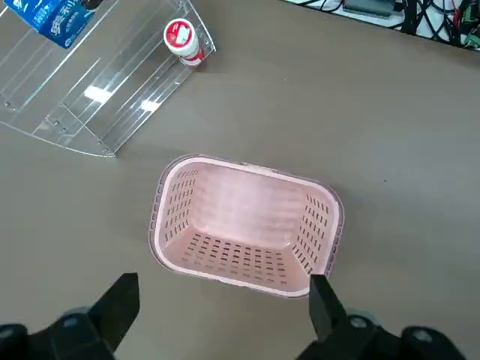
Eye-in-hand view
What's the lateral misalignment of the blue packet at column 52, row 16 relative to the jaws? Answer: Left: 22.9 centimetres.
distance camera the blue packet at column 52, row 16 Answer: Approximately 35.8 centimetres.
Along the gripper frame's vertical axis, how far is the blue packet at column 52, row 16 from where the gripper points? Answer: Up: 23.2 centimetres.
